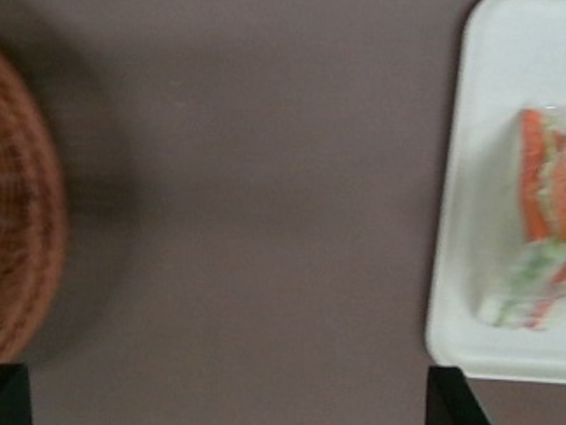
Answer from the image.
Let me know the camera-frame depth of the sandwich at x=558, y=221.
Maybe 350 millimeters.
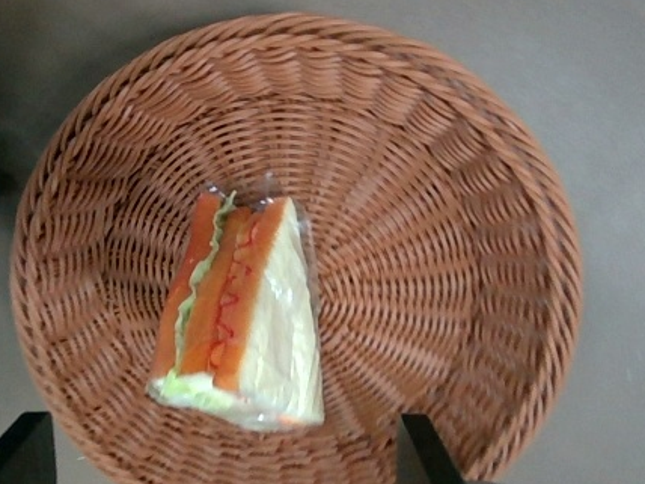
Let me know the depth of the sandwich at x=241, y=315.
Maybe 244 millimeters.
